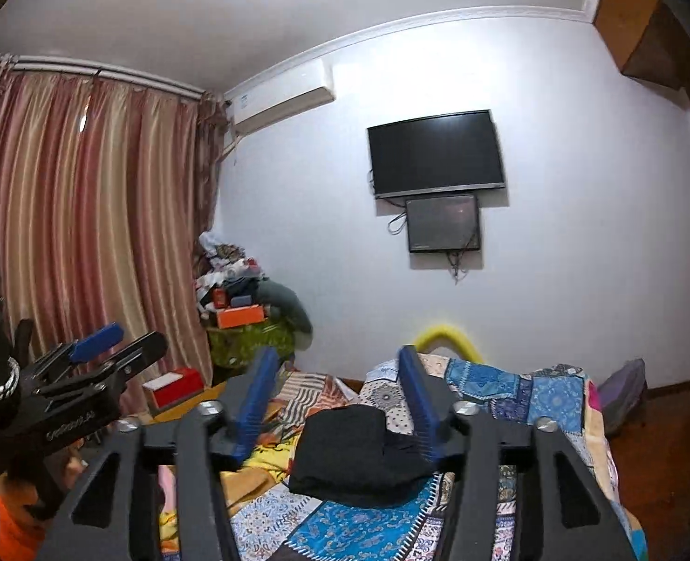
[request] Estimate the distance from the camera to the point at x=517, y=330. Report lengths in m.
[reply] 1.34 metres
[request] Work out how far the point at x=316, y=203 is from the camera's viewpoint. Report lengths in m.
[reply] 1.76 metres
[request] Where along the depth axis is the point at x=233, y=398, counting from the camera, in m?
[reply] 0.09 metres
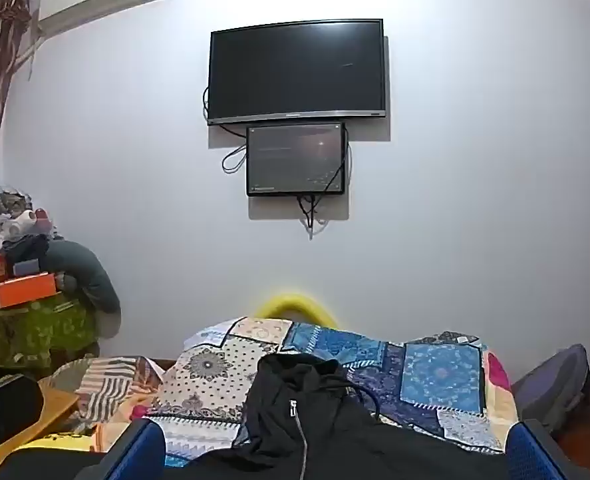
[request] Estimate the distance from the camera to the point at x=370, y=144. Report lengths in m.
[reply] 1.61 metres
[request] Work out how far the point at x=163, y=277 is from the camera's viewpoint. Report lengths in m.
[reply] 1.79 metres
[request] Where along the depth axis is the point at x=206, y=277, counting from the camera, in m?
[reply] 1.77 metres
